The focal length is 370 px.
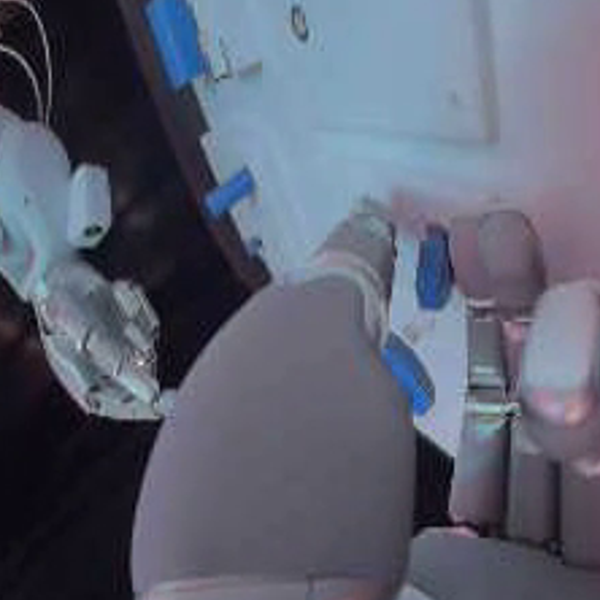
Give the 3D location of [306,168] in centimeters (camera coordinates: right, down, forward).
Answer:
(0.2, -6.0, 21.1)

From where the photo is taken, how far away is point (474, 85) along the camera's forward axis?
0.09 metres

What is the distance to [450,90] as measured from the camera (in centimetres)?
9.8

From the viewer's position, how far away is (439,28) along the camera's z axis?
90 millimetres

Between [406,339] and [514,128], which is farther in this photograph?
[406,339]

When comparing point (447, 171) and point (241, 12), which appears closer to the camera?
point (447, 171)

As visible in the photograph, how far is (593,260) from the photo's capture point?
8.3 centimetres

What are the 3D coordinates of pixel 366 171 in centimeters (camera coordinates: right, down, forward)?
(2.8, -4.6, 16.0)

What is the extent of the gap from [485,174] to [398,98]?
0.04 meters

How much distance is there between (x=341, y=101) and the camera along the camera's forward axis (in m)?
0.15

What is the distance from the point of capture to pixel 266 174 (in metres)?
0.27

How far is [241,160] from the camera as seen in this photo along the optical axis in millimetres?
301

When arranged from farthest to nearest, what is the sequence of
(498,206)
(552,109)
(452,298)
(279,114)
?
(279,114) → (452,298) → (498,206) → (552,109)

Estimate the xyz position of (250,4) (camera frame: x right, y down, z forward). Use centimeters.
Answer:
(-3.5, -12.3, 17.8)

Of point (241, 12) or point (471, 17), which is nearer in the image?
point (471, 17)

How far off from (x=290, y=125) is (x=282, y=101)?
0.039 ft

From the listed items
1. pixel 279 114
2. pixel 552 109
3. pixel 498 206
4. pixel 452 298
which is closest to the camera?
pixel 552 109

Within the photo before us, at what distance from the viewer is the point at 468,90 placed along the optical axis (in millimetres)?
93

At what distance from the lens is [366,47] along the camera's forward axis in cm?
12.0

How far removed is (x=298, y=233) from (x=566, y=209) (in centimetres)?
20.5

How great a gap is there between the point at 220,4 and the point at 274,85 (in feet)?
0.16

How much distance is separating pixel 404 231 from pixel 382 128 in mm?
38

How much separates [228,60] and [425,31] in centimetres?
13.4
